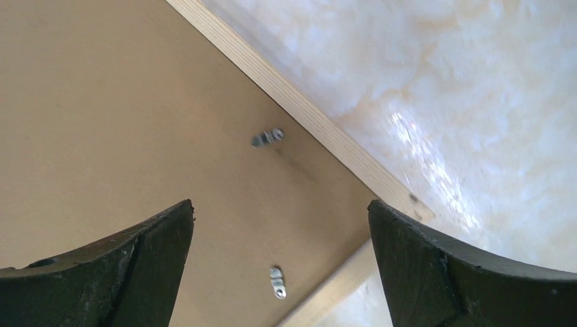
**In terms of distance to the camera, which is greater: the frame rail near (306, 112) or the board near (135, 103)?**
board

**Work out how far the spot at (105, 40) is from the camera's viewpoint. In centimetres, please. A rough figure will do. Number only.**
23

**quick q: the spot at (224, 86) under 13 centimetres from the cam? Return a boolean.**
false

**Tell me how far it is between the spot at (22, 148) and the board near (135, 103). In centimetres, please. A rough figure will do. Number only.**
12

